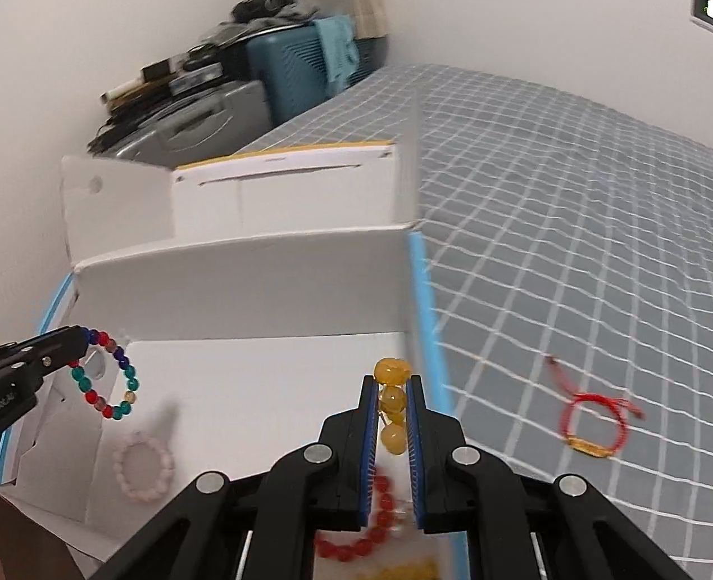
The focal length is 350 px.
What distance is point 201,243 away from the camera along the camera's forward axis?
252 millimetres

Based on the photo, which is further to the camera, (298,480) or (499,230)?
(499,230)

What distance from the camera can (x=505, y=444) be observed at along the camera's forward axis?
233 millimetres

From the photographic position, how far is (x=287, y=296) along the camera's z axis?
29.1 centimetres

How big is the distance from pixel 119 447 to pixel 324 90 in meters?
0.991

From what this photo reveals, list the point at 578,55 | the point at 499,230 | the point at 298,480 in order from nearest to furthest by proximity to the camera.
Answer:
the point at 298,480 → the point at 499,230 → the point at 578,55

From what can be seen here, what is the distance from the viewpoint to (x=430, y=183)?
21.11 inches

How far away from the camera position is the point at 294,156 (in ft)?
1.484

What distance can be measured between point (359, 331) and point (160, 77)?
0.839 metres

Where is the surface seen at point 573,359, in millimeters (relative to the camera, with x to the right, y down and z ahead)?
(206, 65, 278)

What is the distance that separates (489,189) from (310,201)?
0.929 feet

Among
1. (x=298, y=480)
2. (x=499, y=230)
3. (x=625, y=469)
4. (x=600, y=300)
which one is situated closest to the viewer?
(x=298, y=480)

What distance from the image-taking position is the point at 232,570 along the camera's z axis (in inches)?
2.03

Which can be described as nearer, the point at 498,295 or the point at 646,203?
the point at 498,295

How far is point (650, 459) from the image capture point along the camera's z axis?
0.189 metres

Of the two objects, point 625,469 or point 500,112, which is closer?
point 625,469

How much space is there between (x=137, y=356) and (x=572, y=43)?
1190 millimetres

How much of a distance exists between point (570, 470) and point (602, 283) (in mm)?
247

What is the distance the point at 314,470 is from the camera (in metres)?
0.068

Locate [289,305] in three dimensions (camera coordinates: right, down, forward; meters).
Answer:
(-0.058, 0.013, 0.299)

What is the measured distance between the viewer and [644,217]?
0.436 meters

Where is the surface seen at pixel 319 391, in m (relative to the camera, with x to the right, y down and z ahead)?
(-0.033, 0.087, 0.289)

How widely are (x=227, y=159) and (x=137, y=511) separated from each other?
0.451 m
